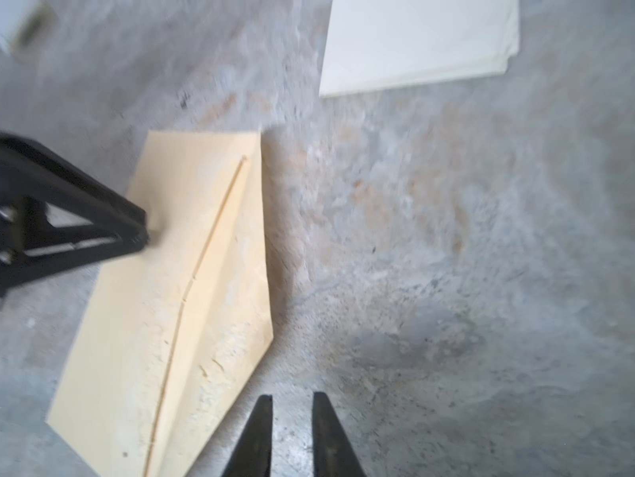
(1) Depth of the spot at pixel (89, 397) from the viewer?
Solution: Roughly 159 mm
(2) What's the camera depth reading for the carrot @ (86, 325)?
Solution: Can't see any carrot
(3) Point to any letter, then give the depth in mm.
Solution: (414, 41), 163 mm
